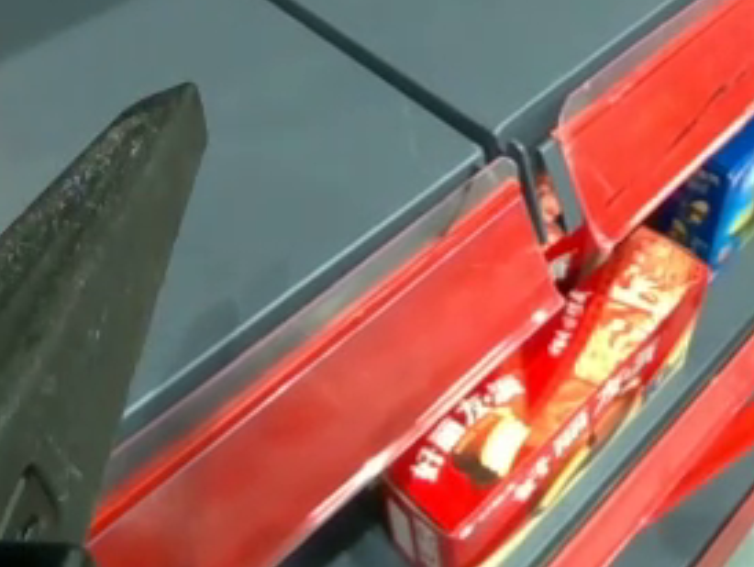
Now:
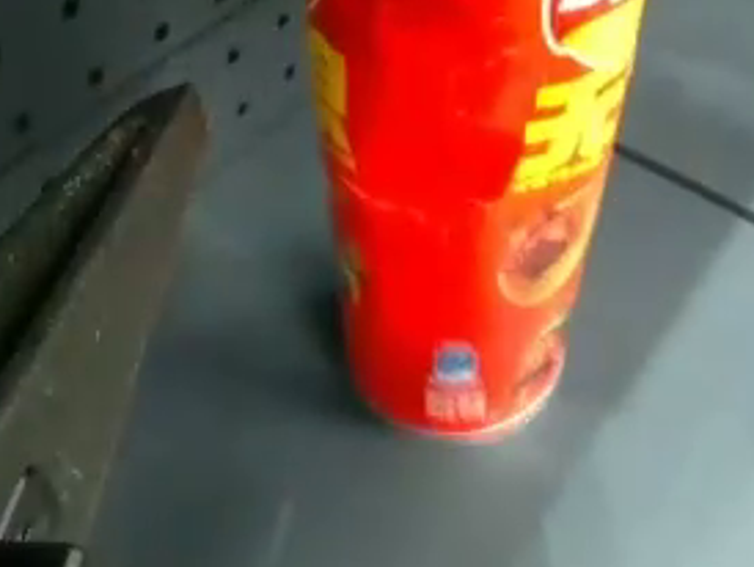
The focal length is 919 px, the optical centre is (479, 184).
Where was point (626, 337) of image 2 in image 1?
out of view
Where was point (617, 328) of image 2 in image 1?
out of view
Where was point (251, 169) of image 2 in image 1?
out of view
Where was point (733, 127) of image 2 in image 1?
out of view
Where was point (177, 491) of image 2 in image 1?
out of view
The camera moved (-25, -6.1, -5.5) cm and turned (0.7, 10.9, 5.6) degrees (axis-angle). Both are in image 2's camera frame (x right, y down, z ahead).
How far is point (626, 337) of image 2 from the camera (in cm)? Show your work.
Same point in image 1: out of view, so can't triangulate
Depth ≈ 28.3 cm
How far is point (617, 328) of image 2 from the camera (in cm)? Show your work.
Same point in image 1: out of view, so can't triangulate
Depth ≈ 28.6 cm
